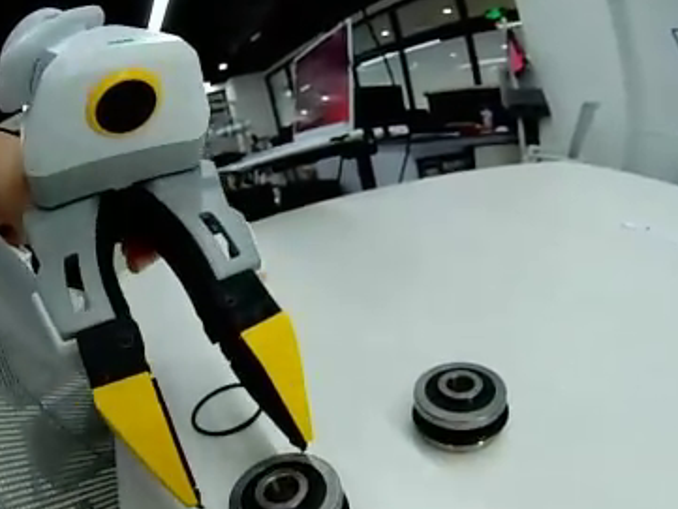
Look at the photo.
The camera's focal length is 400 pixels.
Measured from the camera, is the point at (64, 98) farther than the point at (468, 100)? No.
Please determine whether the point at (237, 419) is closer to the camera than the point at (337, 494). No.
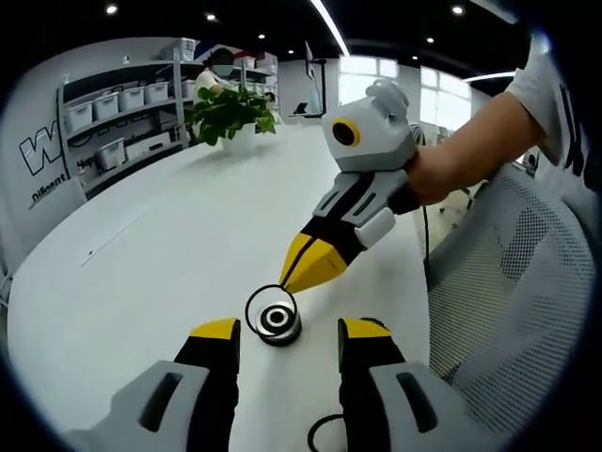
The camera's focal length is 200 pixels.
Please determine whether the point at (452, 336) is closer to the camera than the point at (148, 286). Yes.
